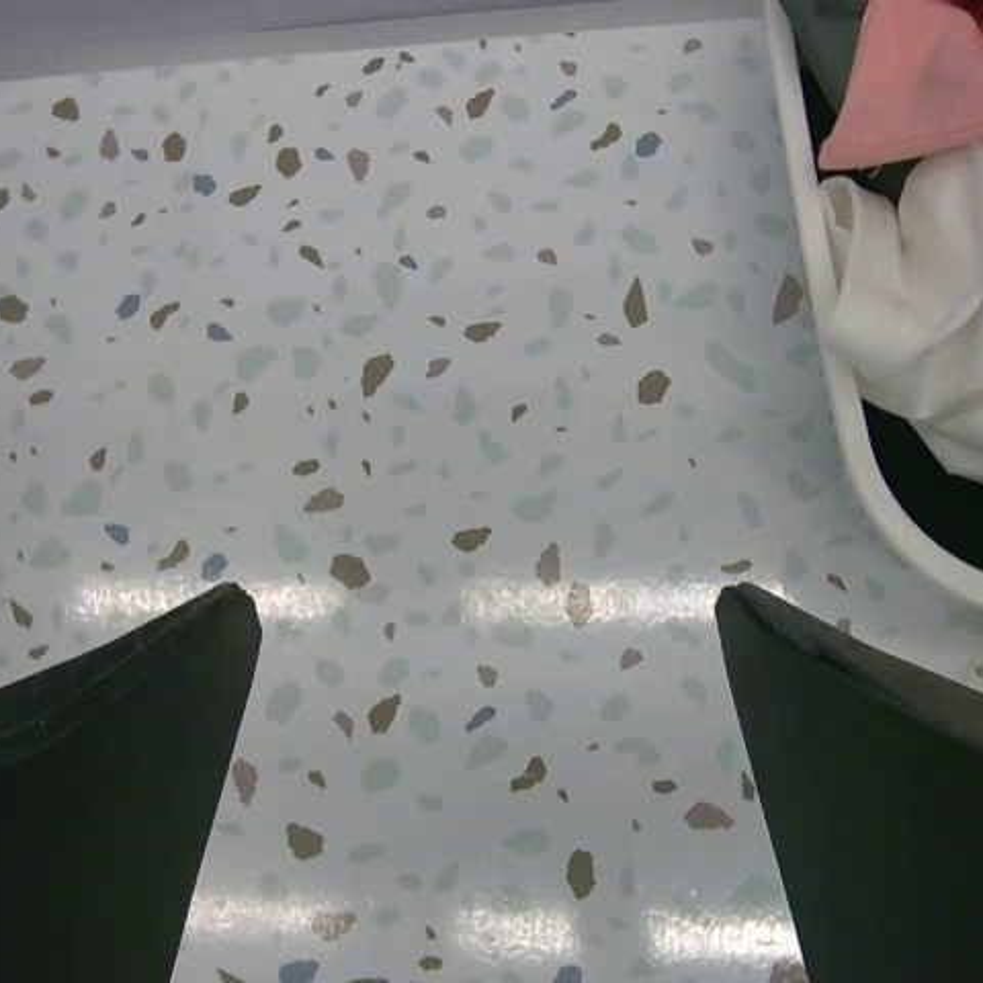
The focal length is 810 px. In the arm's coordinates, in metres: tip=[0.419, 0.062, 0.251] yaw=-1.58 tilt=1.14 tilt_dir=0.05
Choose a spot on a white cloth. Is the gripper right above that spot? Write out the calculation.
White cloth: pixel (959, 306)
Spot straight below the gripper: (554, 671)
Offset right in the image ≈ 0.136 m
Offset up in the image ≈ 0.104 m
Image right, in the arm's axes = (cos(yaw), sin(yaw)) = (cos(-1.58), sin(-1.58)) = (-0.009, -1.000)
Image up, in the arm's axes = (-sin(yaw), cos(yaw)) = (1.000, -0.009)
Move = offset right · image right + offset up · image up = 0.136 · (-0.009, -1.000) + 0.104 · (1.000, -0.009) = (0.103, -0.137) m
Goal = tip + move = (0.419, 0.062) + (0.103, -0.137) = (0.522, -0.075) m
Length of the move = √(0.103² + (-0.137)²) = 0.171 m
Lined up (within 0.02 m)? 0.171 ≥ 0.02, so no
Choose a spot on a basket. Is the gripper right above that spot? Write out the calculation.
Basket: pixel (967, 504)
Spot straight below the gripper: (554, 671)
Offset right in the image ≈ 0.165 m
Offset up in the image ≈ 0.060 m
Image right, in the arm's axes = (cos(yaw), sin(yaw)) = (cos(-1.58), sin(-1.58)) = (-0.009, -1.000)
Image up, in the arm's axes = (-sin(yaw), cos(yaw)) = (1.000, -0.009)
Move = offset right · image right + offset up · image up = 0.165 · (-0.009, -1.000) + 0.060 · (1.000, -0.009) = (0.059, -0.166) m
Goal = tip + move = (0.419, 0.062) + (0.059, -0.166) = (0.478, -0.104) m
Length of the move = √(0.059² + (-0.166)²) = 0.176 m
Lined up (within 0.02 m)? 0.176 ≥ 0.02, so no
